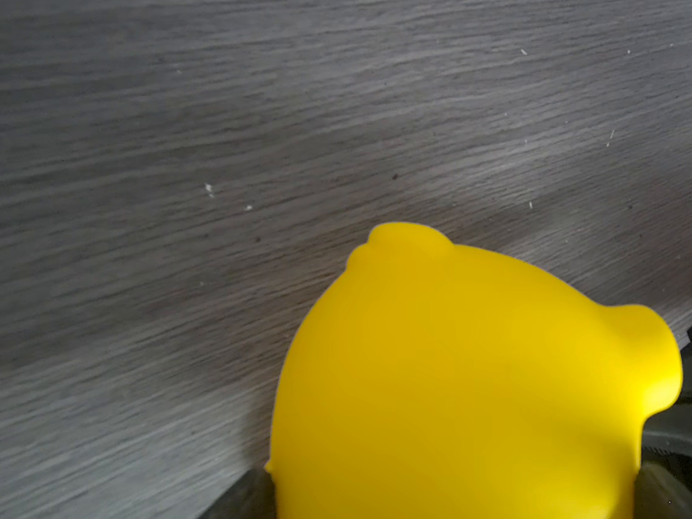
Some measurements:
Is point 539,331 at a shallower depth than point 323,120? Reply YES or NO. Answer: YES
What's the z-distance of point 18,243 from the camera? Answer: approx. 13.7 centimeters
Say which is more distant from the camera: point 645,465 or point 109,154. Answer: point 109,154
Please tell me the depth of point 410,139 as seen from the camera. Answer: approx. 15.6 centimeters
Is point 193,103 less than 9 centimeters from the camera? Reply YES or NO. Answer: NO
